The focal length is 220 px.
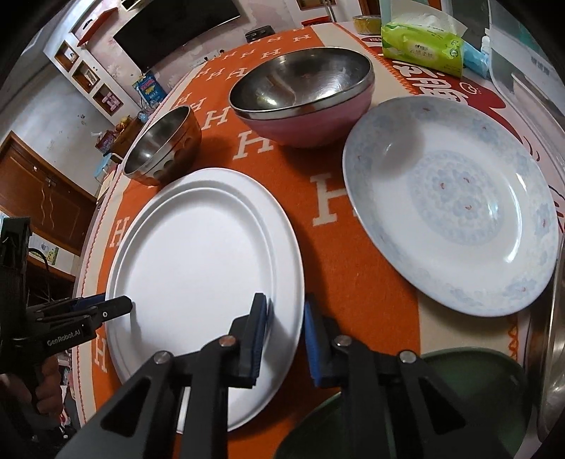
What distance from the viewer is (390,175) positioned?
0.132 meters

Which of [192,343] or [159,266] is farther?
[159,266]

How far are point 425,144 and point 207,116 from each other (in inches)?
11.67

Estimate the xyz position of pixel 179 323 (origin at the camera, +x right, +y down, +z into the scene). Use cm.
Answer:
(-8.3, 6.4, 14.9)

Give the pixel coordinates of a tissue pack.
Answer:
(424, 46)

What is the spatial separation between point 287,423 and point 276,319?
2.86 inches

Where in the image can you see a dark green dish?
(459, 388)

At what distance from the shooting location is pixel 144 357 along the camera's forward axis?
14.5cm

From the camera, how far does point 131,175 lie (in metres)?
0.182

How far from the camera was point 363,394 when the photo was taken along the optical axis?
0.166 feet

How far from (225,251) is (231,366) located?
0.099m

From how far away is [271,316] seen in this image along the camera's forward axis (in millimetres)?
114

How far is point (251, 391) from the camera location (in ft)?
0.328

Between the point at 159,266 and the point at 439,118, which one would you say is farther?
the point at 159,266

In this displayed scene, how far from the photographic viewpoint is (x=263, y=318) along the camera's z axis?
10.4 centimetres

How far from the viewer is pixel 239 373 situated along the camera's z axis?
6.7 cm

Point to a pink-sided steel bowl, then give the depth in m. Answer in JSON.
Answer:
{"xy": [304, 95], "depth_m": 0.164}

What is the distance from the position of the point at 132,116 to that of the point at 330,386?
2.742 meters

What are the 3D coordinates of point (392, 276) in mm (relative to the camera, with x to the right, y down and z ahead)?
(65, 20, 117)

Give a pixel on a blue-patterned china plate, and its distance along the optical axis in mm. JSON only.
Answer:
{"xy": [452, 205], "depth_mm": 115}

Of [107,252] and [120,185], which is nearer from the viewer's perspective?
[107,252]

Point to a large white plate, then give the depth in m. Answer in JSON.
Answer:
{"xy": [205, 254], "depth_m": 0.164}
